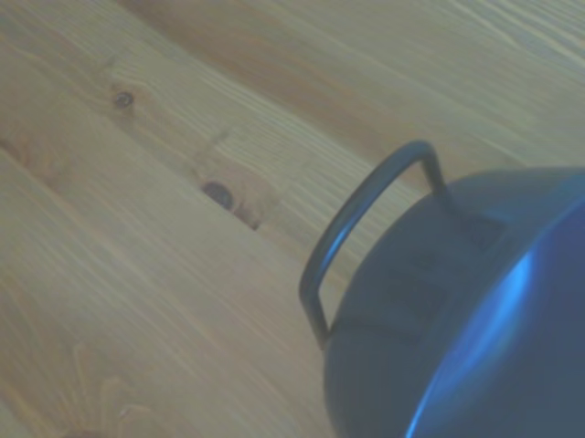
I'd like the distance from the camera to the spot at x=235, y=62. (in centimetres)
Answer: Maybe 29.0 cm.
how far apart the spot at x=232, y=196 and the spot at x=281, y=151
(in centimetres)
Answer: It comes to 3.2 cm.
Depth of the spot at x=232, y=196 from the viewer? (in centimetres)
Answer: The depth is 27.1 cm.
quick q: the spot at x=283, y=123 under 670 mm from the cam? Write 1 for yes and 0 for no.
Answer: 1
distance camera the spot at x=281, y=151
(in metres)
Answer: The spot at x=281, y=151 sits about 0.272 m away.
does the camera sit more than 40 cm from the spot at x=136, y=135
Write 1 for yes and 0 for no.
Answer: 0
